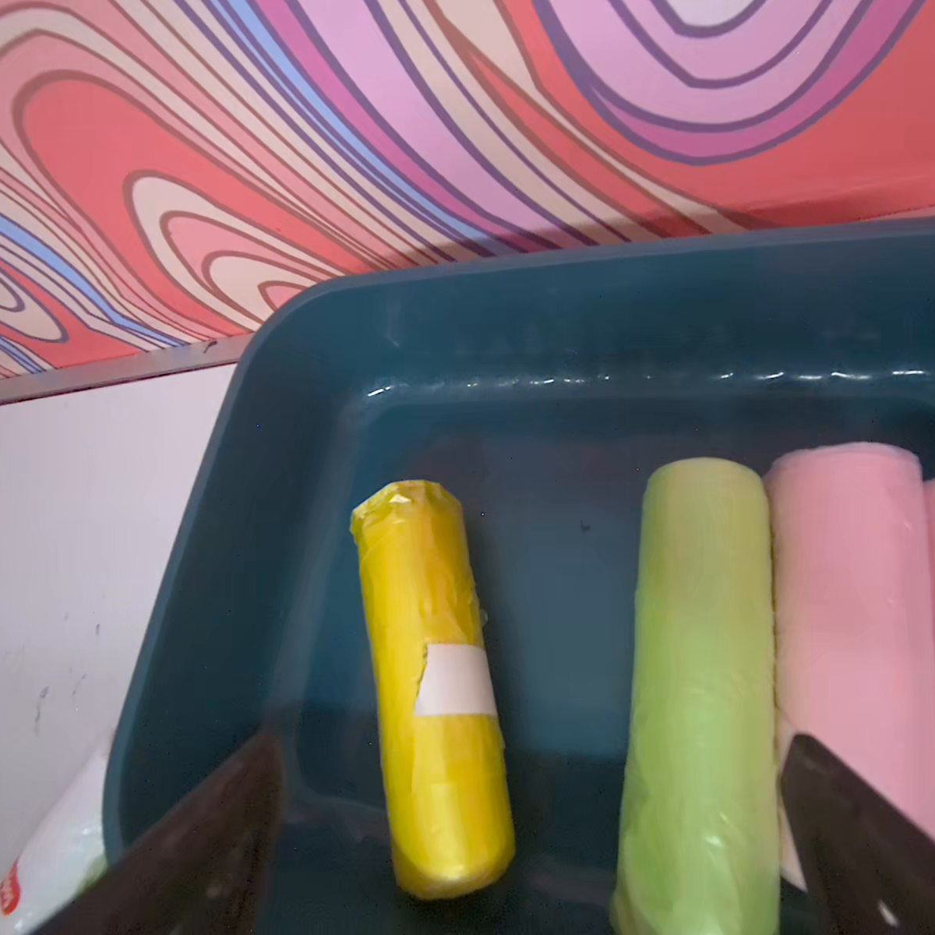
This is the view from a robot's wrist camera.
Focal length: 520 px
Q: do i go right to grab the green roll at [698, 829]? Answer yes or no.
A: Yes.
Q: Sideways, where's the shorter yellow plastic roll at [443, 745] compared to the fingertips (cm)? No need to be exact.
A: 3 left
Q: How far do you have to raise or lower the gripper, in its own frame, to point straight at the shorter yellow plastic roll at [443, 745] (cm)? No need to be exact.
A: 9 down
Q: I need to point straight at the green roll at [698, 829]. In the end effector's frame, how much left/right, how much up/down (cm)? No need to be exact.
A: 5 right; 8 down
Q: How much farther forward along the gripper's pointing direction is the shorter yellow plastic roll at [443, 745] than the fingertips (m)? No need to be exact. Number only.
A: 0.07
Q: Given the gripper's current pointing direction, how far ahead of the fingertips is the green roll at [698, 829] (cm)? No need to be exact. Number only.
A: 4
